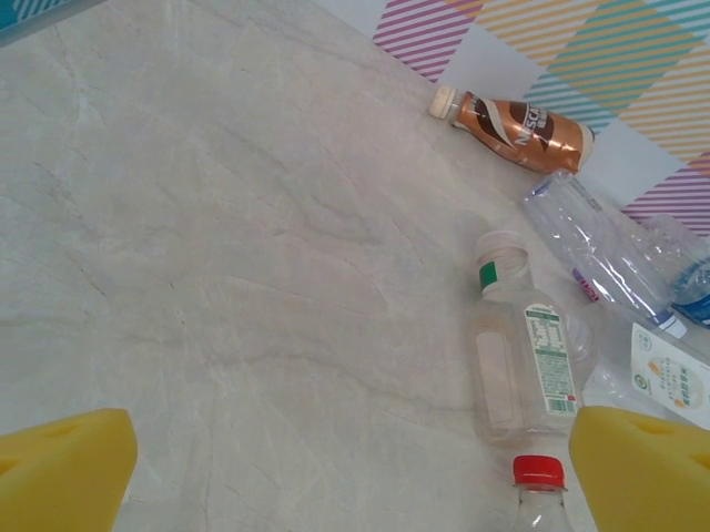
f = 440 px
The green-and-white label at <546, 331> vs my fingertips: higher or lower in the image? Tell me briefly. In the image, the green-and-white label at <546, 331> appears higher than the fingertips.
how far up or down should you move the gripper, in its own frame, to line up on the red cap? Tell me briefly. Moving 6.3 inches down aligns it.
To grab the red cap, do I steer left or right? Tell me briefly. Right, judging by the image.
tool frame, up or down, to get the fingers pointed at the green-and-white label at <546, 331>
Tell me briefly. It's down.
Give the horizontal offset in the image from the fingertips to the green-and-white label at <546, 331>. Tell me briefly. Looks like 5.3 inches right.
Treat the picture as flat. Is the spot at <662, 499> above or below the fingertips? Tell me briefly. The spot at <662, 499> appears below the fingertips in the picture.
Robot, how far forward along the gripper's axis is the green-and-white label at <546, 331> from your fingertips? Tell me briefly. The green-and-white label at <546, 331> is 7.1 inches ahead.
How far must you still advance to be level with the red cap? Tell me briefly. 4.7 inches in the pointing direction.
